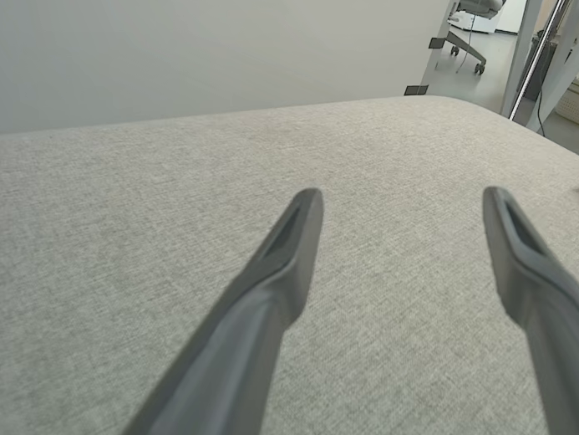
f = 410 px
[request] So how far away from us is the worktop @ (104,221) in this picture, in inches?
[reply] about 7.7 inches
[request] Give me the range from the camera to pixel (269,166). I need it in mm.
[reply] about 257 millimetres
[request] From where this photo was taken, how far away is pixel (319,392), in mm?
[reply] about 143 millimetres
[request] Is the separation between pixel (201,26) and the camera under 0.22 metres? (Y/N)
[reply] N
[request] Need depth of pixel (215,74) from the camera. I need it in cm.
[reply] about 51.6 centimetres
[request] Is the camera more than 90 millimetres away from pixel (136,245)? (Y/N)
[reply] Y
